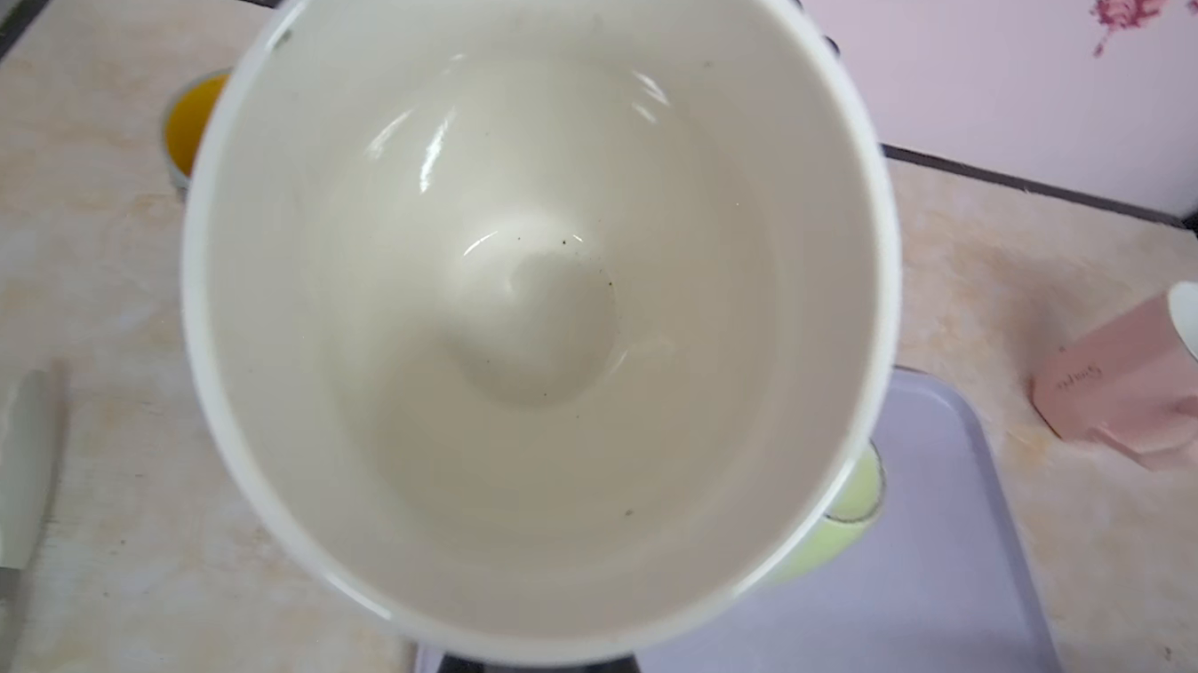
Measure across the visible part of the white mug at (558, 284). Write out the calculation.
True size ≈ 8.1 cm
Edges: (236, 69), (844, 474)
Size in pixels = √((844 - 236)² + (474 - 69)²) = 731 px
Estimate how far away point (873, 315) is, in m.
0.07
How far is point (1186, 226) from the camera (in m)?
0.67
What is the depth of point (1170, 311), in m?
0.38
